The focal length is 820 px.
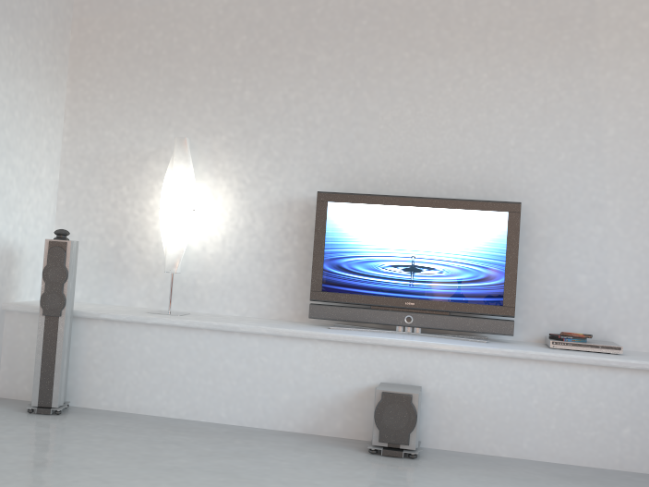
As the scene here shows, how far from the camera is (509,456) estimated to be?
5.02m

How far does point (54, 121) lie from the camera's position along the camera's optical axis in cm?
608

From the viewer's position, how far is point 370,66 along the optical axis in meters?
5.82

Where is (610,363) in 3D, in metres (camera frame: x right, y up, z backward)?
(1.67, -0.70, -4.89)

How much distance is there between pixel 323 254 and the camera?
220 inches

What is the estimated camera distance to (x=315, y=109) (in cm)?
588

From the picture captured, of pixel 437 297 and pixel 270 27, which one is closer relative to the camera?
pixel 437 297

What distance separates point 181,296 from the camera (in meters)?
6.02

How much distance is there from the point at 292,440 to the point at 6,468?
5.67 feet

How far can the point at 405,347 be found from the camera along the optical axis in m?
5.14

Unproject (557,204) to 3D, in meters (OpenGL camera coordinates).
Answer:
(1.57, 0.26, -5.59)

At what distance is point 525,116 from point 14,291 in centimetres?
376

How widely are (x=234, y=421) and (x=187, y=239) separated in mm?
1293

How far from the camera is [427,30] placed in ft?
18.9

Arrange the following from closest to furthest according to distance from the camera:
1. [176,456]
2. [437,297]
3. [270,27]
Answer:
[176,456]
[437,297]
[270,27]

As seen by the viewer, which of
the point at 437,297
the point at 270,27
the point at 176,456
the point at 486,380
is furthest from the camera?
the point at 270,27

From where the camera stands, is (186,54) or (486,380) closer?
(486,380)

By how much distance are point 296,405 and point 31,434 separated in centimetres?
161

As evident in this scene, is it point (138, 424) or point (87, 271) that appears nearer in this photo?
point (138, 424)

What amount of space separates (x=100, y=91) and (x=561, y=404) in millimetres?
3963

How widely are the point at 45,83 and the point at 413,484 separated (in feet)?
12.6

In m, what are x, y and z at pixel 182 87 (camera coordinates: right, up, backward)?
(-1.06, 1.17, -6.06)

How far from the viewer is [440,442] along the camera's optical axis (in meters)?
5.09
